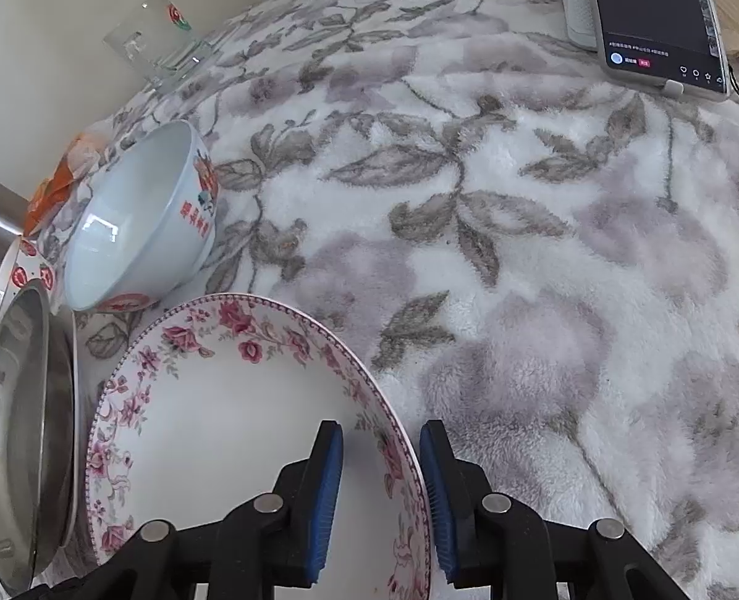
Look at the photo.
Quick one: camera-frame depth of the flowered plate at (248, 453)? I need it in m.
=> Approximately 0.142 m.
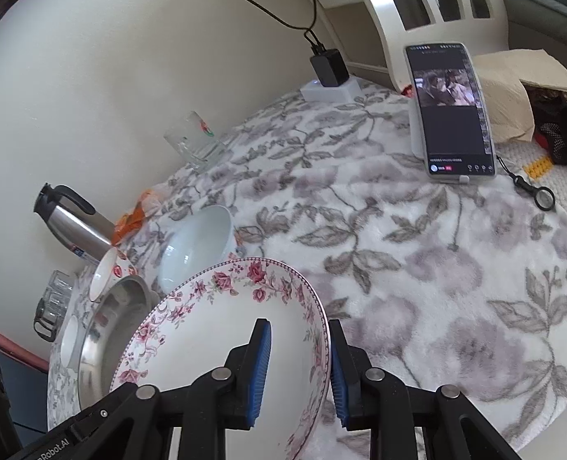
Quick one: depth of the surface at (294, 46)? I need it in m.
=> Approximately 0.515 m.
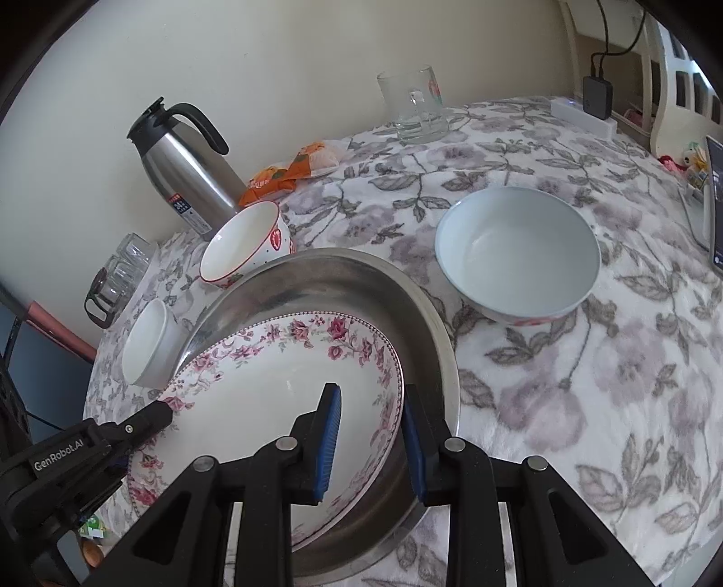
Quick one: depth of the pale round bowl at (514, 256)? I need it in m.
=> Approximately 0.182 m.
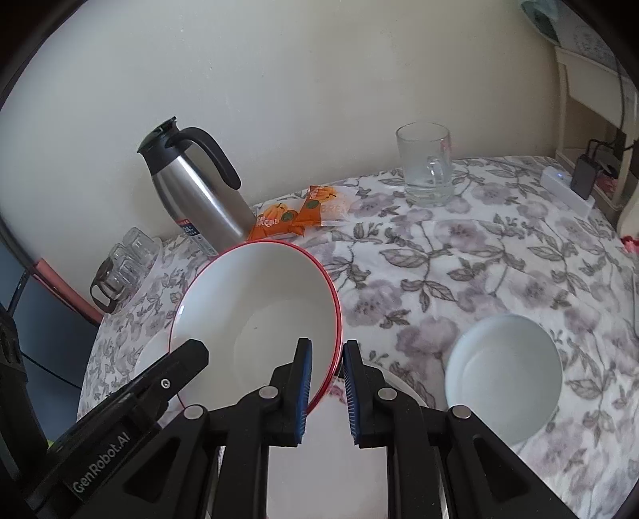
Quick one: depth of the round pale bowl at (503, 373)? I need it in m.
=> Approximately 0.170 m.
